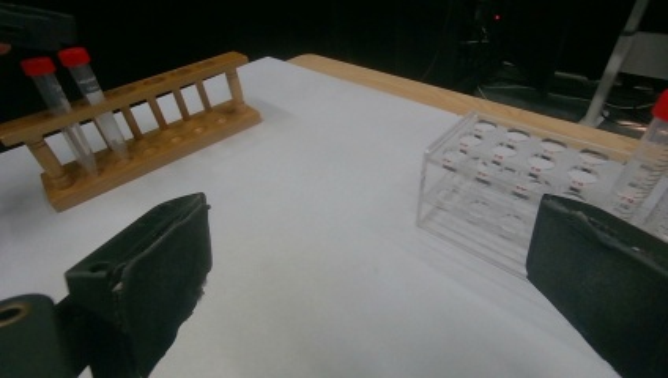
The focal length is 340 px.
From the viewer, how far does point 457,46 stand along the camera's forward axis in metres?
1.552

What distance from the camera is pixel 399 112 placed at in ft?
1.430

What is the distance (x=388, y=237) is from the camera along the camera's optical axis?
0.909ft

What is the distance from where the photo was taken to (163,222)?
71 millimetres

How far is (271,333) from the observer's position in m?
0.221

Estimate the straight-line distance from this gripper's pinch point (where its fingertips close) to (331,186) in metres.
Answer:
0.221

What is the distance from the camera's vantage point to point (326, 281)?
0.249m

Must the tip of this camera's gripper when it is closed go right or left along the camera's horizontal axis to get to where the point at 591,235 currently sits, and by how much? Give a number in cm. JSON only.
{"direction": "right", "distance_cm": 4.4}

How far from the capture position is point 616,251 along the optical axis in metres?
0.065

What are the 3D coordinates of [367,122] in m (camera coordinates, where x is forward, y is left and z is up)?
(0.424, -0.043, 0.082)

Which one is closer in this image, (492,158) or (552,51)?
(492,158)

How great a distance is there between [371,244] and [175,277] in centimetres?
21.2

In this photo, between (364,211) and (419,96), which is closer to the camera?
(364,211)

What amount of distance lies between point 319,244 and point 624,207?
197 mm

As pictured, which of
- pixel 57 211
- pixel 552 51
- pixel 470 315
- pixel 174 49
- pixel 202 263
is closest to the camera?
pixel 202 263

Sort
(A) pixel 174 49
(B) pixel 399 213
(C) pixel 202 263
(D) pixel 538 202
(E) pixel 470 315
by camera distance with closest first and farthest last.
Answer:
(C) pixel 202 263 → (D) pixel 538 202 → (E) pixel 470 315 → (B) pixel 399 213 → (A) pixel 174 49

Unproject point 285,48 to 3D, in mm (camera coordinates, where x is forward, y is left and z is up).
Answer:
(1503, 208, 616)

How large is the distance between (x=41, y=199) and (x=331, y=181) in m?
0.307

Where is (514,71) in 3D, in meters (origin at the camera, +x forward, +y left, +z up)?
(1.942, -1.033, 0.664)

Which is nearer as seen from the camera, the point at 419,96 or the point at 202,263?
the point at 202,263

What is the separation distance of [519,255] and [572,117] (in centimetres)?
168.4

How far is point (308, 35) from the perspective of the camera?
156.2 centimetres

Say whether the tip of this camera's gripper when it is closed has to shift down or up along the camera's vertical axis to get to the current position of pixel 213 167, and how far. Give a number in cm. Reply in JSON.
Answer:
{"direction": "up", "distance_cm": 2.9}

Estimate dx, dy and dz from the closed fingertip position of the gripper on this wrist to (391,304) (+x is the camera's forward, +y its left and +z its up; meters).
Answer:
(0.117, -0.030, -0.072)

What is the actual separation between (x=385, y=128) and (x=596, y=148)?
219mm

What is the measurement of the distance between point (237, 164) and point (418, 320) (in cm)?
25.1

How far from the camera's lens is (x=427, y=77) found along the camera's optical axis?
155.3 centimetres
